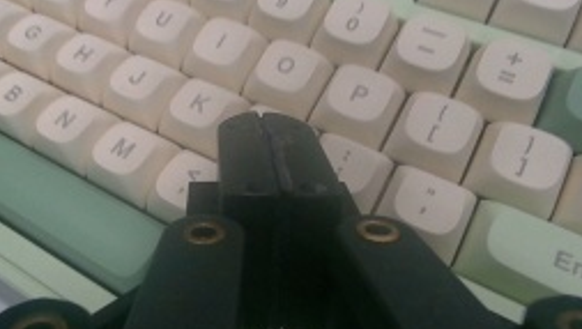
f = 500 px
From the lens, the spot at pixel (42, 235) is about 4.3 in away.
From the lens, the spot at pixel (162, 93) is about 4.8 in away.
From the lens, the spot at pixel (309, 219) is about 3.0 in away.
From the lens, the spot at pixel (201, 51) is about 5.0 in away.
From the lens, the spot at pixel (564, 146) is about 4.4 in away.
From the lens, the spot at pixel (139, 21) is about 5.2 in away.
